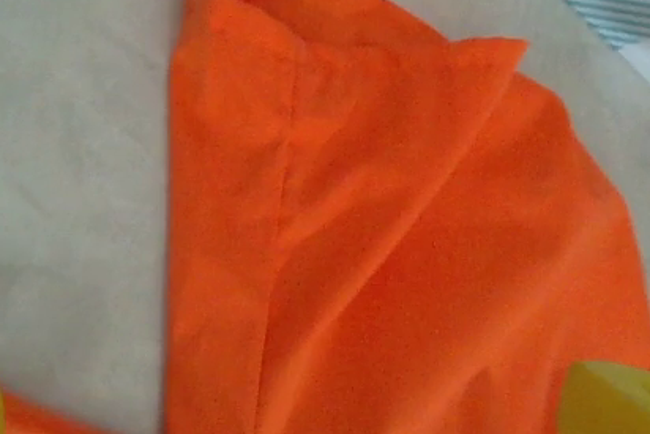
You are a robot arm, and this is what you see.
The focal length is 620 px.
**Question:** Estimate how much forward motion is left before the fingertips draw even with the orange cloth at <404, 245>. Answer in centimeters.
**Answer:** Approx. 20.3 cm.

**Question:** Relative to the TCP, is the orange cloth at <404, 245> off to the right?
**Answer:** yes

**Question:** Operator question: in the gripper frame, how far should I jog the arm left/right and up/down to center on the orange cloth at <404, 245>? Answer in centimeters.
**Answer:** 6.7 cm right and 10.9 cm down.

